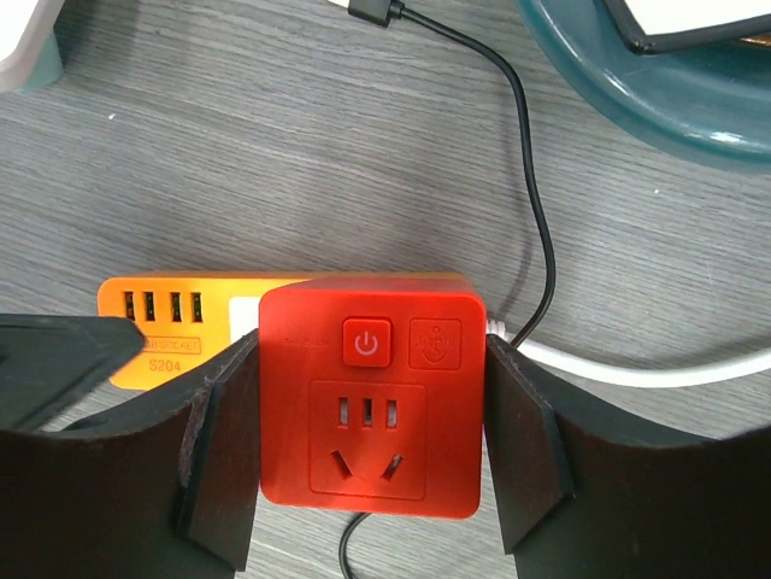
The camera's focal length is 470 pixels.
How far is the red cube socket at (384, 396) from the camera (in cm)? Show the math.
Physical span: about 5.7 cm
Edges: (260, 396), (482, 396)
Span in the image = 482 - 260 = 222 px
Distance = focal length * physical span / span in the image = 470 * 5.7 / 222 = 12.1 cm
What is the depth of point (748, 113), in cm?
10.2
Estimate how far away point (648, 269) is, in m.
0.190
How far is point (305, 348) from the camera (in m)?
0.121
